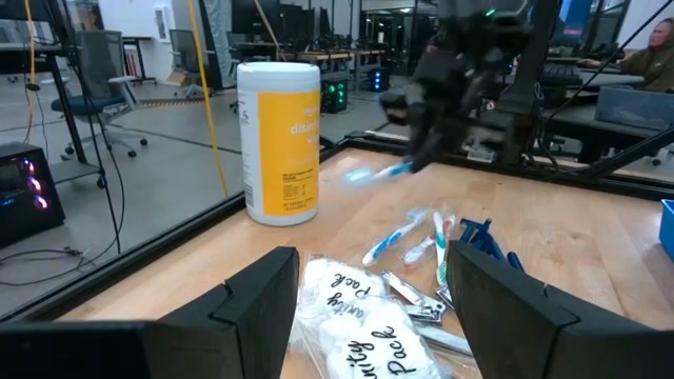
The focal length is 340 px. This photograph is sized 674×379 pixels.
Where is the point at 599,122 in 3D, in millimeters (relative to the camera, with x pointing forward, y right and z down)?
(1048, 808, -219)

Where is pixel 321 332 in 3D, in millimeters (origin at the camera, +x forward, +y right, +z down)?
(248, -13, 101)

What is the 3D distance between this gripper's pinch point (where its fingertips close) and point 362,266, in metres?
0.305

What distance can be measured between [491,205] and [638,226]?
8.35 inches

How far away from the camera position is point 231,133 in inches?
141.66

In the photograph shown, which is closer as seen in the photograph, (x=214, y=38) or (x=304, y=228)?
(x=304, y=228)

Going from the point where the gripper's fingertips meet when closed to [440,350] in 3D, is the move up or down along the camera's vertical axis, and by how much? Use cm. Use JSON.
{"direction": "down", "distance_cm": 11.6}

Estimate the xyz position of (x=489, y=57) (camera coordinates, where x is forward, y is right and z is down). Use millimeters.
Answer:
(421, 186, -169)

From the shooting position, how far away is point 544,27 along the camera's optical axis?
600 millimetres

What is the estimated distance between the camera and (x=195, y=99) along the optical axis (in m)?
4.883

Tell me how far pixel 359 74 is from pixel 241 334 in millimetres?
5266

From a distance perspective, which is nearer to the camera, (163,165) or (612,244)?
(612,244)

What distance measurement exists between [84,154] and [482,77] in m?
3.290

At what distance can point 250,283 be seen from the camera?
0.074 meters

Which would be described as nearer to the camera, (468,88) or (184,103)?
(468,88)

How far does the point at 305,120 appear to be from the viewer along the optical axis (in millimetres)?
429

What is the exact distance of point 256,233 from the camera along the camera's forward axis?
1.541ft

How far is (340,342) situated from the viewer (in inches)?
9.45

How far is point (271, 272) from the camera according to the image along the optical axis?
0.266 ft

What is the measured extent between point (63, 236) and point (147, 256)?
2.080 m

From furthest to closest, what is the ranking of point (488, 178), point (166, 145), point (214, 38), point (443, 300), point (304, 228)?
point (214, 38) → point (166, 145) → point (488, 178) → point (304, 228) → point (443, 300)

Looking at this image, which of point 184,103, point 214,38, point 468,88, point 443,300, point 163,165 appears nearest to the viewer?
point 443,300

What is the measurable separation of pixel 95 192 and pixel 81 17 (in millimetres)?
3309

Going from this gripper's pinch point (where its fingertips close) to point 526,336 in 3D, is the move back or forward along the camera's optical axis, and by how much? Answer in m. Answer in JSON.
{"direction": "back", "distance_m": 0.042}

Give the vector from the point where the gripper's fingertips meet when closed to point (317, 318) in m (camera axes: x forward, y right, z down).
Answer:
(0.152, -0.027, 0.077)

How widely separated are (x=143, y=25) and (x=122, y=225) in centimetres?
413.7

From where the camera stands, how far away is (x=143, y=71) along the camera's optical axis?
5.074 metres
